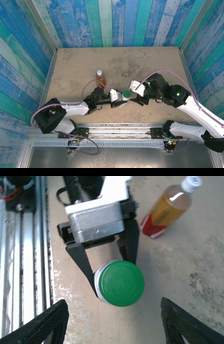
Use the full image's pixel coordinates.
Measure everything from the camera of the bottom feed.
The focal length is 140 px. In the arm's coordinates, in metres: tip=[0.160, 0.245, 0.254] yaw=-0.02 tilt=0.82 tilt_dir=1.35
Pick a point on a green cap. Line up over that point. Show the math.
Green cap: at (120, 282)
Going straight down, the gripper lands at: (109, 305)
Offset right in the image ~ 0.009 m
Offset up in the image ~ 0.018 m
Image right, in the arm's axes = (cos(yaw), sin(yaw)) = (cos(-0.02), sin(-0.02)) = (1.000, -0.020)
Image up, in the arm's axes = (-sin(yaw), cos(yaw)) = (0.020, 1.000)
Move = offset right * image right + offset up * image up = 0.009 * (1.000, -0.020) + 0.018 * (0.020, 1.000) = (0.009, 0.018) m
Goal = tip + move = (0.160, 0.245) + (0.009, 0.018) = (0.169, 0.263) m
Distance to move = sqrt(0.009**2 + 0.018**2) = 0.02012 m
Lined up before the move (within 0.02 m)? 0.02012 >= 0.02, so no
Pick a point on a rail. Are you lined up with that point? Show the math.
Rail: at (28, 246)
Going straight down, the gripper lands at: (109, 305)
Offset right in the image ~ -0.168 m
Offset up in the image ~ 0.139 m
Image right, in the arm's axes = (cos(yaw), sin(yaw)) = (cos(-0.02), sin(-0.02)) = (1.000, -0.020)
Image up, in the arm's axes = (-sin(yaw), cos(yaw)) = (0.020, 1.000)
Move = offset right * image right + offset up * image up = -0.168 * (1.000, -0.020) + 0.139 * (0.020, 1.000) = (-0.165, 0.142) m
Goal = tip + move = (0.160, 0.245) + (-0.165, 0.142) = (-0.005, 0.387) m
Distance to move = sqrt((-0.165)**2 + 0.142**2) = 0.218 m
Lined up (within 0.02 m)? 0.218 >= 0.02, so no
